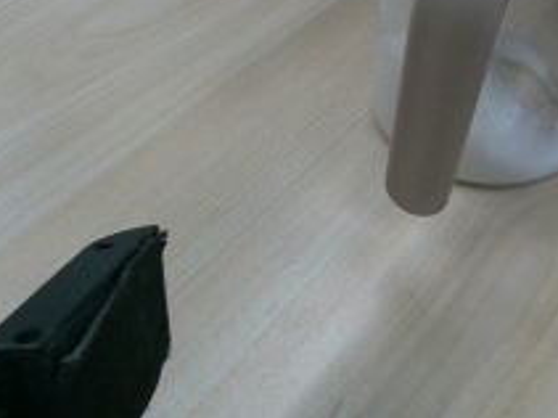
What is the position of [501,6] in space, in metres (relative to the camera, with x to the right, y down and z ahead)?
(0.043, -0.039, 0.108)

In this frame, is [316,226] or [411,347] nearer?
[411,347]

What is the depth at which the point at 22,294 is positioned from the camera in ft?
0.558

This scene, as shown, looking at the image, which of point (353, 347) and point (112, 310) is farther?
point (353, 347)

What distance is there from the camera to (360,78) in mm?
223

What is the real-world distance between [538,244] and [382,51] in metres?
0.079

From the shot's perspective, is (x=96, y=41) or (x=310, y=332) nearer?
(x=310, y=332)

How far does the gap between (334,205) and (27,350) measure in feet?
0.421

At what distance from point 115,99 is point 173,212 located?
2.40 inches

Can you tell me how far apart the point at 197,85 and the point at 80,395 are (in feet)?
0.553

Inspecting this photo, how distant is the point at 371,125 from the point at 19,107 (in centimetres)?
12.9

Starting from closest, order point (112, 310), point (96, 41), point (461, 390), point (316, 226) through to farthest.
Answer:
point (112, 310) < point (461, 390) < point (316, 226) < point (96, 41)

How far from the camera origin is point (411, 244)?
0.173 m

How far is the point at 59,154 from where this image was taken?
0.672ft

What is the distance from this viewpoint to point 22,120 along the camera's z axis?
0.710 ft

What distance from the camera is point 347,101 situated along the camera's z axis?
0.215m

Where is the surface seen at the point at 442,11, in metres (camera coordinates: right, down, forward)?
(0.032, -0.039, 0.110)

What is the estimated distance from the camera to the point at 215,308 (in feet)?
0.538

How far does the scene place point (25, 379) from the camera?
0.217 feet

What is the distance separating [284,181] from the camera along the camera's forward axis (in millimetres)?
192

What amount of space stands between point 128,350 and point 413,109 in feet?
0.263

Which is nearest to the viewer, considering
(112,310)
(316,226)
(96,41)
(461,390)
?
(112,310)

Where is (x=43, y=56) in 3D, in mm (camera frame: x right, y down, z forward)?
(-93, -61, 239)
